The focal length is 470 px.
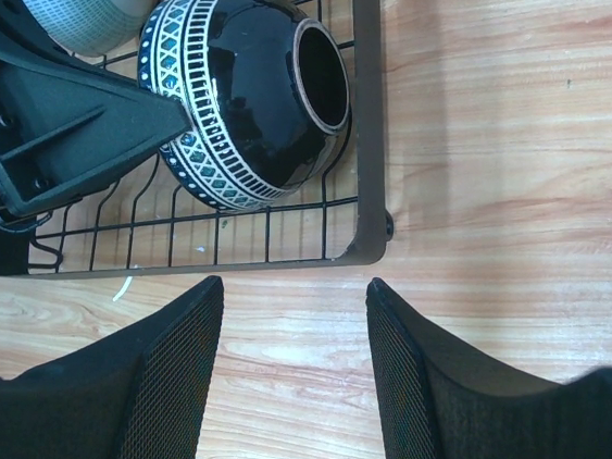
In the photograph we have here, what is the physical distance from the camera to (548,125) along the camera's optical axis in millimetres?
238

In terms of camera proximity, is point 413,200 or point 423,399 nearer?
point 423,399

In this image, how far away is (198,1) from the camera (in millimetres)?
198

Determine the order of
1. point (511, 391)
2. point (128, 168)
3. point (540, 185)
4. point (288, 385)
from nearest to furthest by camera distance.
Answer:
point (511, 391), point (128, 168), point (540, 185), point (288, 385)

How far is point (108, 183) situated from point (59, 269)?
18.8cm

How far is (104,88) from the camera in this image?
0.19m

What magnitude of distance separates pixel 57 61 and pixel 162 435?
0.611ft

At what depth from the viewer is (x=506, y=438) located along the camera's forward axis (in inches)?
1.90

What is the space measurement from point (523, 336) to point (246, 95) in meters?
0.18

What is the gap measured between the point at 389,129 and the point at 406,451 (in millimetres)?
217

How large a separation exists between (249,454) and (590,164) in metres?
0.25

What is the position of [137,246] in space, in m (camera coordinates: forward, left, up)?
(0.348, 0.125, -0.012)

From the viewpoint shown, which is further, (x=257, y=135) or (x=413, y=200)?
(x=413, y=200)

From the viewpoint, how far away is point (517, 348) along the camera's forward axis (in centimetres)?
23.2

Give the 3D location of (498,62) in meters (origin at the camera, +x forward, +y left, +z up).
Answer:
(0.252, -0.105, 0.091)

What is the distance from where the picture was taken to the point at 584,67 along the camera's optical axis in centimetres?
23.4

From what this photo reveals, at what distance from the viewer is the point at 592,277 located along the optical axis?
0.728ft

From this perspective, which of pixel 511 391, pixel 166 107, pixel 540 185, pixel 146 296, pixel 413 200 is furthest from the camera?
pixel 146 296

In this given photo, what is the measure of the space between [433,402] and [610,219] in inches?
8.05

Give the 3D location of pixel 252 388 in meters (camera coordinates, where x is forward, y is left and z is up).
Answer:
(0.294, 0.033, -0.100)

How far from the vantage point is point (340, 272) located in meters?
0.28

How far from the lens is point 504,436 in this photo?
0.158ft

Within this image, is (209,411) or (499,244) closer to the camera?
(499,244)
